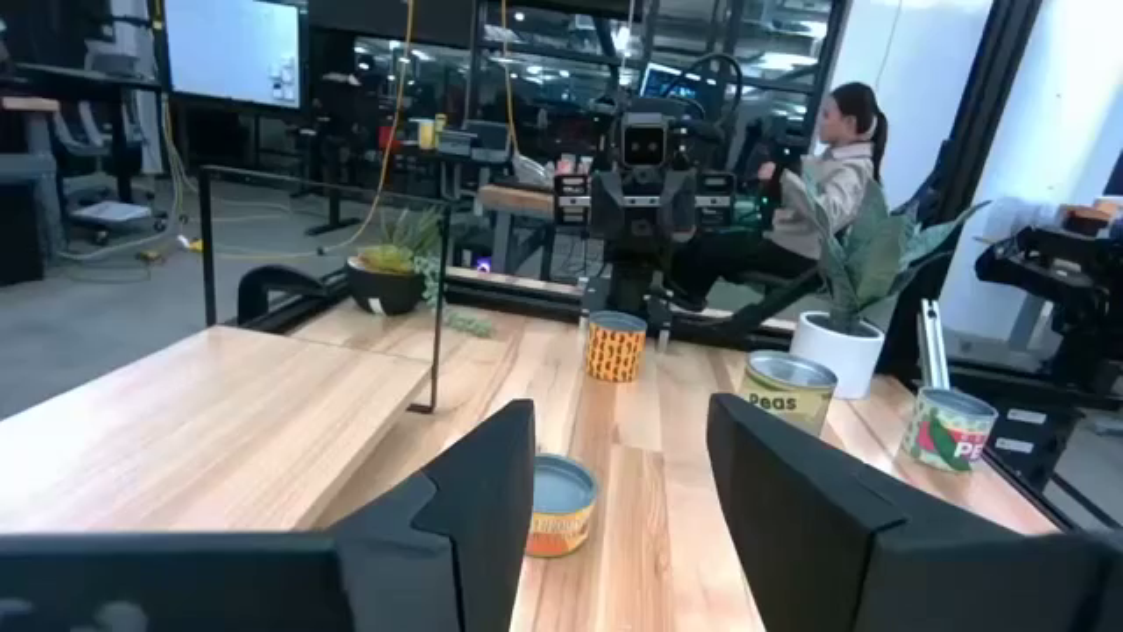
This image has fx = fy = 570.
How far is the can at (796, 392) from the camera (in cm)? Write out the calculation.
Actual span ≈ 6.1 cm
Endpoints: (745, 375), (828, 403)
Span in the image = √((828 - 745)² + (403 - 375)²) = 88 px
Depth = focal length × actual span / span in the image = 570 × 6.1 / 88 = 39.5 cm
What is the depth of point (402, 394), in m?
0.423
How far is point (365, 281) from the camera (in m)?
0.681
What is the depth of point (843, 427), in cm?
58.2
